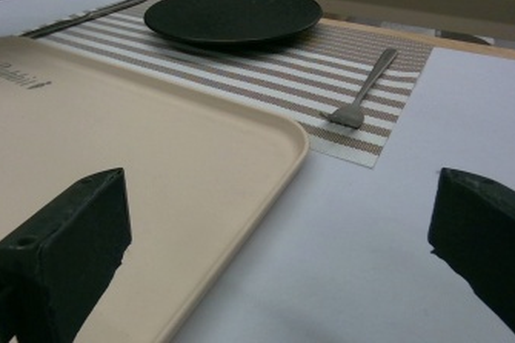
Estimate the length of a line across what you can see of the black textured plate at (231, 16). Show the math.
Real span ≈ 20.1 cm
Opposite edges: (145, 16), (320, 16)
Span in the image = 320 − 145 = 175 px
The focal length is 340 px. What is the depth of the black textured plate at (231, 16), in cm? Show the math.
Distance = focal length × real span ÷ span in the image = 340 × 20.1 ÷ 175 = 39.1 cm
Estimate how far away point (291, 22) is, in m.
0.38
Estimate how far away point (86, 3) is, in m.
0.51
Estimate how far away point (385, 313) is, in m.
0.14
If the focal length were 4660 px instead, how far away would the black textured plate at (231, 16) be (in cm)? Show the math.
Distance = focal length × real span ÷ span in the image = 4660 × 20.1 ÷ 175 = 535.2 cm
